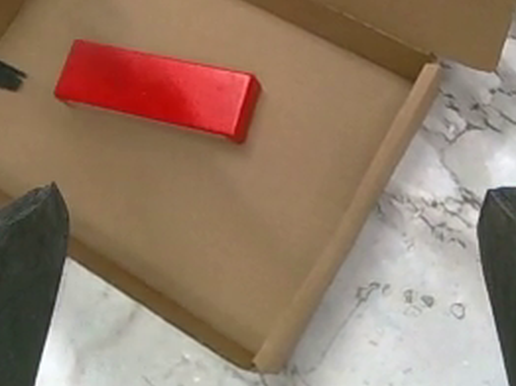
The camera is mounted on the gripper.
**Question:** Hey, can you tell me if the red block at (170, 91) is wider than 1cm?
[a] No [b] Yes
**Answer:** [b] Yes

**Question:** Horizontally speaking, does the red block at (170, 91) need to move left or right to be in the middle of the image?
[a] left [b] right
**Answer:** [b] right

